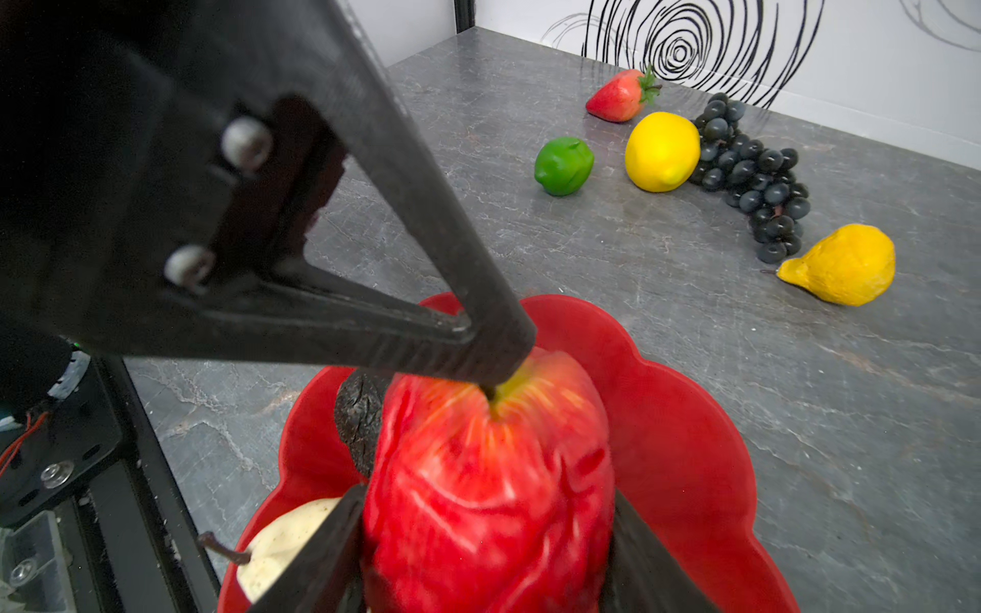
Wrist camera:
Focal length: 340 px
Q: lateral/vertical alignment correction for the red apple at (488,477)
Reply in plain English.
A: 0 centimetres right and 3 centimetres up to line up with the red apple at (488,477).
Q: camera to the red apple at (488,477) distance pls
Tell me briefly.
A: 6 centimetres or so.
